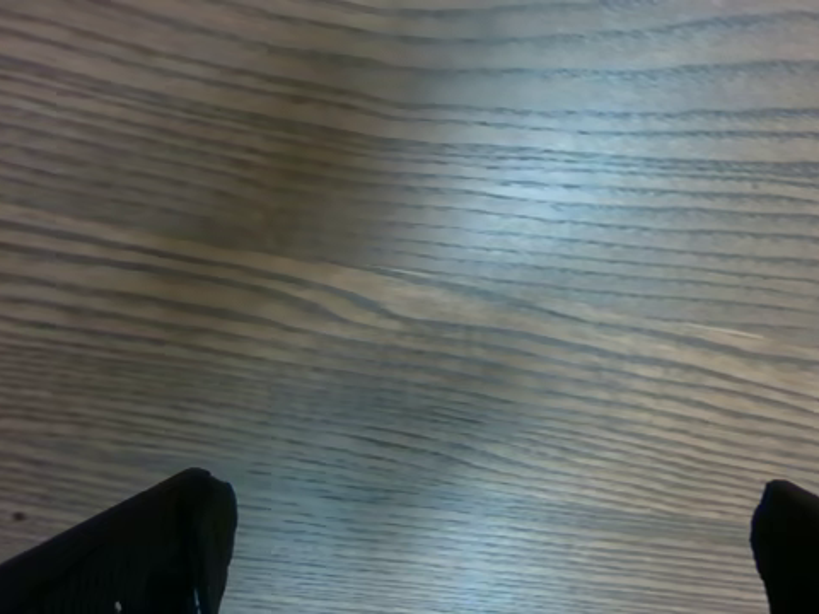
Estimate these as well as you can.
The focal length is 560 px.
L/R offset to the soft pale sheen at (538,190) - Right: 0.016 meters.
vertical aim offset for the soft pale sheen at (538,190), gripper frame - Up: 0.028 meters.
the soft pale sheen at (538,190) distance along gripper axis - 0.104 meters.
